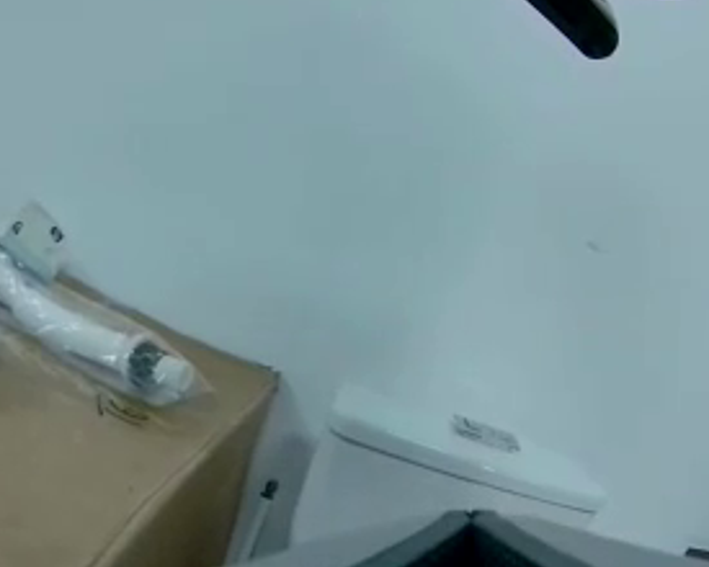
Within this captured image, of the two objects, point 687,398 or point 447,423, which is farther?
point 687,398

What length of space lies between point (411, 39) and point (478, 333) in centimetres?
48.4

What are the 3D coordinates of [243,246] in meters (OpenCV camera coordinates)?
(-0.169, -0.057, 0.606)

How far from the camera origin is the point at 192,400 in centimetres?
44.8

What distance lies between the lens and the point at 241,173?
605mm

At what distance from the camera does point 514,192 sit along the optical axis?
0.569 metres

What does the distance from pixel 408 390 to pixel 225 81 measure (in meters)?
0.569

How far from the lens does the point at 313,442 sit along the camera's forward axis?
0.606m

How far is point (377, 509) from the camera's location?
0.389m

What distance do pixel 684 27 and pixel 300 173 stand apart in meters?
0.794

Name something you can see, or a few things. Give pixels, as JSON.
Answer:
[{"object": "bagged white fitting", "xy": [65, 326]}]

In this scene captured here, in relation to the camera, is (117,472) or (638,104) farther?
(638,104)

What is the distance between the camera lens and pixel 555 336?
56.7 centimetres

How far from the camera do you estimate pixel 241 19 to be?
1.971 feet

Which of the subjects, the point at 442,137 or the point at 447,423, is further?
the point at 442,137

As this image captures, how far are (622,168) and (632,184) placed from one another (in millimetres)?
33

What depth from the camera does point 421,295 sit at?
58.4cm

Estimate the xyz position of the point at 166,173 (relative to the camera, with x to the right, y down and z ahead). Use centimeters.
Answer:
(-30.1, -17.4, 61.5)
